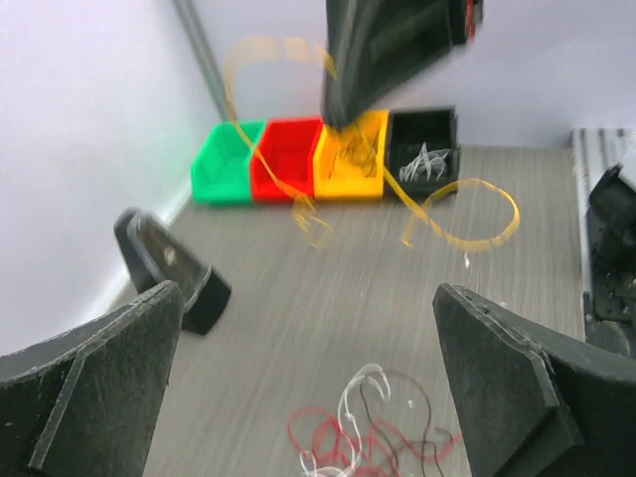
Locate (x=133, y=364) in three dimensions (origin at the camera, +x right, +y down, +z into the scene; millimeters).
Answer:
(-46, 31, 107)

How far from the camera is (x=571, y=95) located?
74.4cm

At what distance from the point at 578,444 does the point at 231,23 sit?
93.5 centimetres

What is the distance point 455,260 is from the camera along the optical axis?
64.2 centimetres

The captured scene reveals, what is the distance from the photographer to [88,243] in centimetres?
71.6

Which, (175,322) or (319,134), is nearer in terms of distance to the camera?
(175,322)

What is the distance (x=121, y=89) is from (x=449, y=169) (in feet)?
1.90

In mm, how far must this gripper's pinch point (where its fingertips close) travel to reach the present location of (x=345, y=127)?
88

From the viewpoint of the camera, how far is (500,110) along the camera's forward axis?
80.8cm

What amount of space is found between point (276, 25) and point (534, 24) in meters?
0.46

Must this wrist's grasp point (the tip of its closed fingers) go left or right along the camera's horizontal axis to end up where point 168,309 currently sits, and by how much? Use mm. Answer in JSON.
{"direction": "left", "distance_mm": 45}

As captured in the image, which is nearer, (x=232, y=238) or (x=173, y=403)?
(x=173, y=403)

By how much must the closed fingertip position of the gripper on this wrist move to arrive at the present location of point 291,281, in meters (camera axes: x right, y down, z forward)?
(-0.040, 0.050, 0.533)

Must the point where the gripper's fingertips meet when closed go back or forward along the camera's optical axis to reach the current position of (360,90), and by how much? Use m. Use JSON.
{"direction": "forward", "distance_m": 0.048}

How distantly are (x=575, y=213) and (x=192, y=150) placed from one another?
2.433 feet

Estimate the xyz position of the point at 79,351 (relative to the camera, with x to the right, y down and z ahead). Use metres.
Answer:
(-0.048, 0.023, 0.086)

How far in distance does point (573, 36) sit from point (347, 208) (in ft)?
1.50

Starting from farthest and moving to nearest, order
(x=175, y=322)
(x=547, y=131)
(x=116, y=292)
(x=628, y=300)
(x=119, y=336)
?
(x=547, y=131), (x=116, y=292), (x=628, y=300), (x=175, y=322), (x=119, y=336)

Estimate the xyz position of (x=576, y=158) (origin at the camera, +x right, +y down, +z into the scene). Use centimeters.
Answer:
(44.9, -13.9, 73.4)

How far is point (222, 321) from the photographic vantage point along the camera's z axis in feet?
2.15

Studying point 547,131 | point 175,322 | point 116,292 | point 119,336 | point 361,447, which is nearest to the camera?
point 119,336

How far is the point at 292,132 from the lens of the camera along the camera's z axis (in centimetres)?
86.5

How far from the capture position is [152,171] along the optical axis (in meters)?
0.83

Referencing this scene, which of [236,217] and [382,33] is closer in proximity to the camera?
[382,33]

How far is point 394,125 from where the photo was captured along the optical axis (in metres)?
0.79

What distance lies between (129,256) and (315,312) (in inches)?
10.48

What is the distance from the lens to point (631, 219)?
47.8cm
